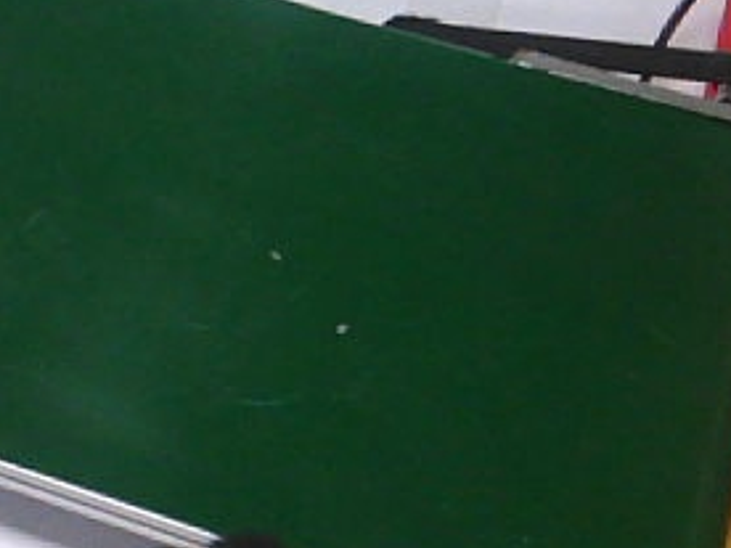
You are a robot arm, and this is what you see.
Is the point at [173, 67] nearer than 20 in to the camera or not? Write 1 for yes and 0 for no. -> 1
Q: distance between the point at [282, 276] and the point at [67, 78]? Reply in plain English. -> Around 3.2 in, point to point.
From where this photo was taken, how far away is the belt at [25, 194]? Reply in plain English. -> About 12.8 in from the camera.
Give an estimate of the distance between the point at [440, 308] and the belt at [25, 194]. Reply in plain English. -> The distance is about 4.3 in.
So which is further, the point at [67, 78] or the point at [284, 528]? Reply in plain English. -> That's the point at [67, 78].
